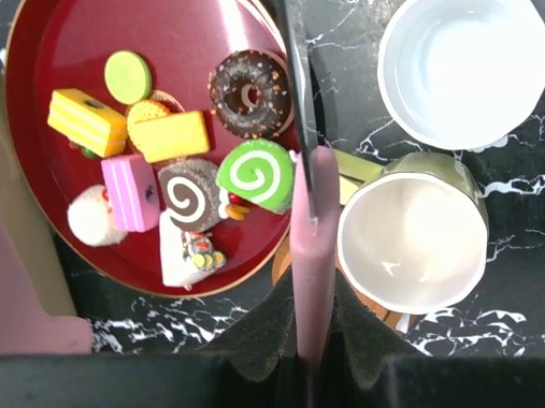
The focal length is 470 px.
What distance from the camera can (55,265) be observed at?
0.508m

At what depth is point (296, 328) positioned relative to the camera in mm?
89

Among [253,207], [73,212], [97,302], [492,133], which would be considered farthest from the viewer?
[97,302]

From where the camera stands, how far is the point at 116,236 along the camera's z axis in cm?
46.1

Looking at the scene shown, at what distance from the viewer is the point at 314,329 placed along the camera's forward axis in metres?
0.084

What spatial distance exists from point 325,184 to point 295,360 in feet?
0.101

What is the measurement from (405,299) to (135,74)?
0.293m

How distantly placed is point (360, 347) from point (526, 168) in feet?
0.949

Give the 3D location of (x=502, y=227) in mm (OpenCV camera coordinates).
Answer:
(172, 17, 329)

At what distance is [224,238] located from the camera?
0.428m

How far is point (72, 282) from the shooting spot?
53.1 centimetres

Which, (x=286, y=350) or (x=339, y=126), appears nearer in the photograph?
(x=286, y=350)

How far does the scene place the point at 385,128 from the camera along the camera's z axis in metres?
0.346

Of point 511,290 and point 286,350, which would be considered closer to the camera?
point 286,350

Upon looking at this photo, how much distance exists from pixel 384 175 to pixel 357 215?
2.7 centimetres

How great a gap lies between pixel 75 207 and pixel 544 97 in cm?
40.4

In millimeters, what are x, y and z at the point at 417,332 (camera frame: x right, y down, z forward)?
(123, 109, 380)

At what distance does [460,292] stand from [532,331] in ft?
0.500

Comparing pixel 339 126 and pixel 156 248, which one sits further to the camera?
pixel 156 248

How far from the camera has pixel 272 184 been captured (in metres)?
0.347

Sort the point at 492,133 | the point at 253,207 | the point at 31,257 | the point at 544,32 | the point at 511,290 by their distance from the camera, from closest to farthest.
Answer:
the point at 544,32, the point at 492,133, the point at 511,290, the point at 253,207, the point at 31,257

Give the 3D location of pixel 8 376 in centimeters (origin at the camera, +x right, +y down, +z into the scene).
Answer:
(-1.9, 1.2, 3.5)

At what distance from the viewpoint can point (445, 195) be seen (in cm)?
24.1
